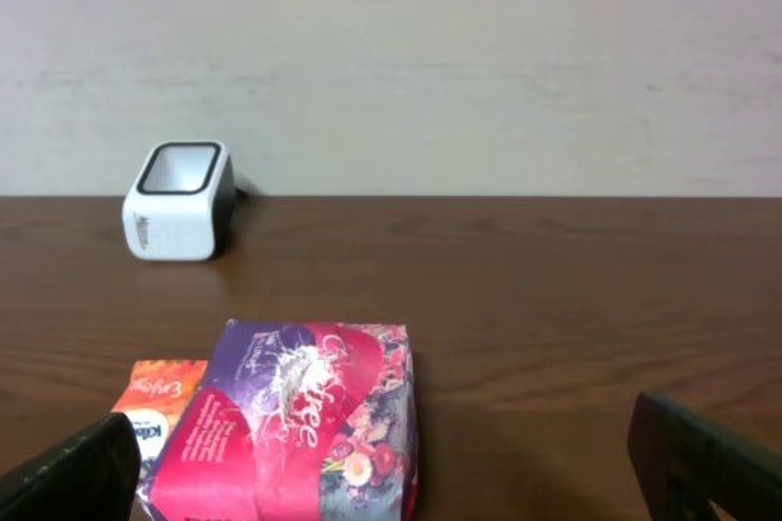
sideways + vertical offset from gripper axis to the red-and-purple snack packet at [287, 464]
You'd move 3.8 cm left and 9.9 cm down.
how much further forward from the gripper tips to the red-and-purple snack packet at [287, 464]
9.0 cm ahead.
